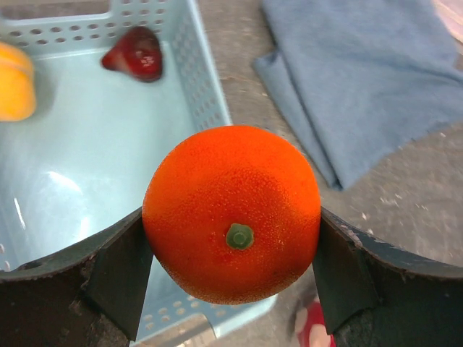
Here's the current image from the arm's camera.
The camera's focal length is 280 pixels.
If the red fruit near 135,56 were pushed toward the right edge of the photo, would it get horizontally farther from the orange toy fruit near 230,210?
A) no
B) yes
A
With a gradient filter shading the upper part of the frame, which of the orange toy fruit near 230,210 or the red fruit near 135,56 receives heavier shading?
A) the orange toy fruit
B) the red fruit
B
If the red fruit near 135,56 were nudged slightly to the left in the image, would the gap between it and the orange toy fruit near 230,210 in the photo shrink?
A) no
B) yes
A
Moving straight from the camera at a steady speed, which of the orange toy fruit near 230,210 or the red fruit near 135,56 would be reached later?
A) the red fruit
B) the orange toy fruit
A
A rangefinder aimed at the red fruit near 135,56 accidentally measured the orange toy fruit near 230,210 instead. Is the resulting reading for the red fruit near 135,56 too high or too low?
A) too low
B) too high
A
